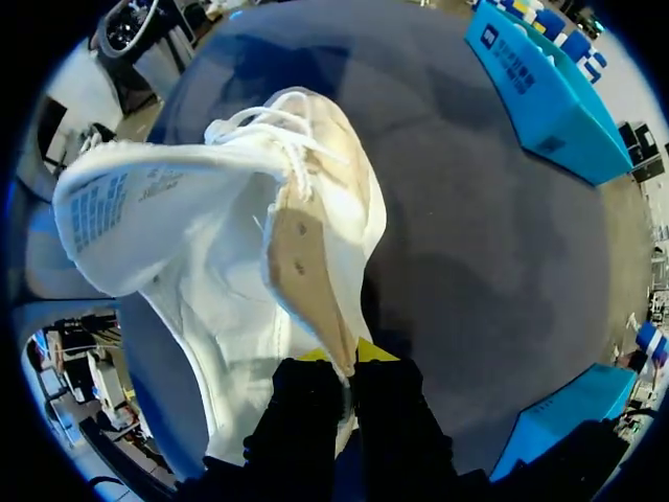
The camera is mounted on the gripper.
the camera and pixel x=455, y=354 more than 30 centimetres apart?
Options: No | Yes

No

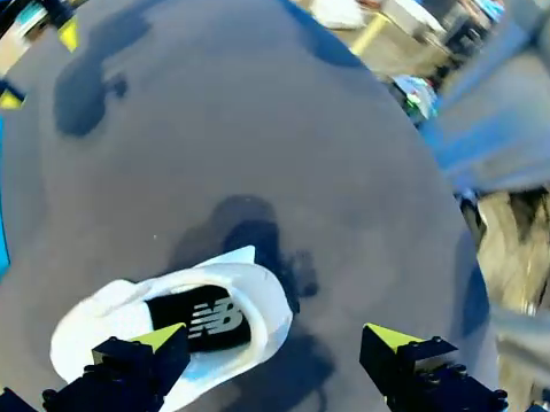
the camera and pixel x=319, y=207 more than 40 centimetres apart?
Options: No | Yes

No

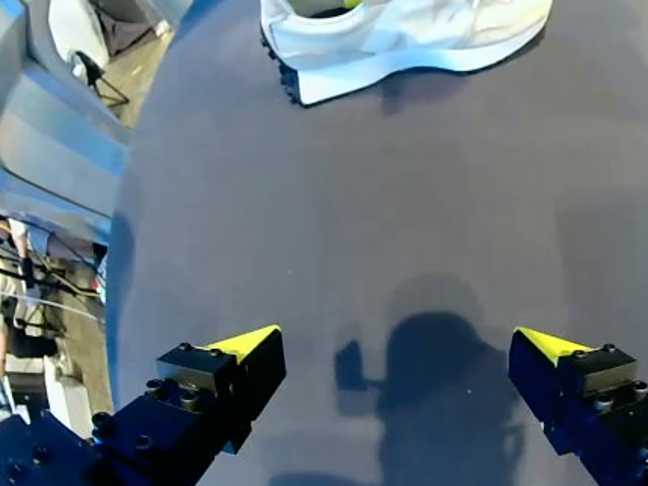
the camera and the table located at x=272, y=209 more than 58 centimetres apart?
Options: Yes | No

No

